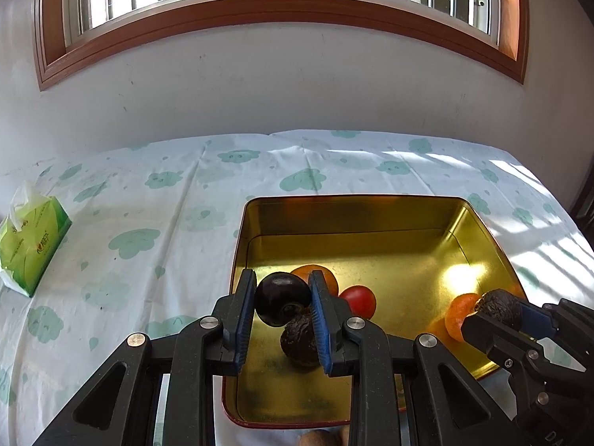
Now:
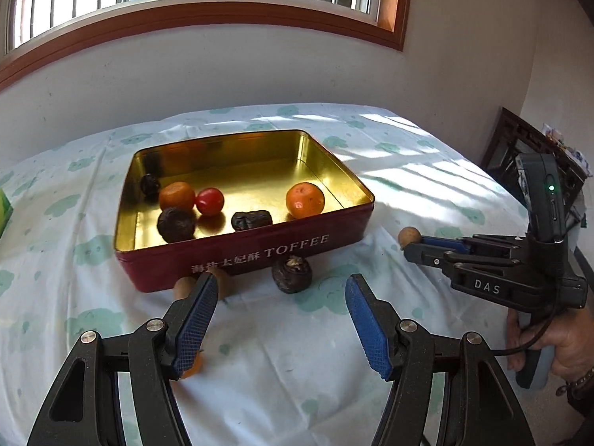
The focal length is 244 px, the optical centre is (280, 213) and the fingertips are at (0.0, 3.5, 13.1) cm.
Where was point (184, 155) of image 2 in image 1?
[313, 213]
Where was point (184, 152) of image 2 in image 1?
[313, 208]
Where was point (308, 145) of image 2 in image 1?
[469, 220]
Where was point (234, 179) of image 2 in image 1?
[371, 253]
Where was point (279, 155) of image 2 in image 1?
[427, 225]
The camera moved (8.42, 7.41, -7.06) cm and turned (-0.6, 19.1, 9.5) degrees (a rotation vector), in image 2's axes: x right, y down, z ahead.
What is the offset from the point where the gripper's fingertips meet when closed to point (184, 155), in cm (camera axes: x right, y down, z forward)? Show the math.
Match in image 1: (313, 213)
Lens distortion: too large to triangulate
Depth by eye ≈ 29.6 cm
Right of the camera ≈ -12.6 cm
Down from the camera ≈ -7.5 cm
Offset = (right, down, depth) - fingertips = (-12.6, -7.5, 29.6) - (0.0, 3.5, 13.1) = (-12.6, -11.0, 16.5) cm
Would the fingertips close on that exact spot? no
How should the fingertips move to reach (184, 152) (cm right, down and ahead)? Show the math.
Match in image 1: (313, 208)
Lens distortion: too large to triangulate
Depth by eye ≈ 29.3 cm
Right of the camera ≈ -12.6 cm
Down from the camera ≈ -7.9 cm
Offset = (right, down, depth) - fingertips = (-12.6, -7.9, 29.3) - (0.0, 3.5, 13.1) = (-12.6, -11.4, 16.2) cm
Would the fingertips close on that exact spot? no
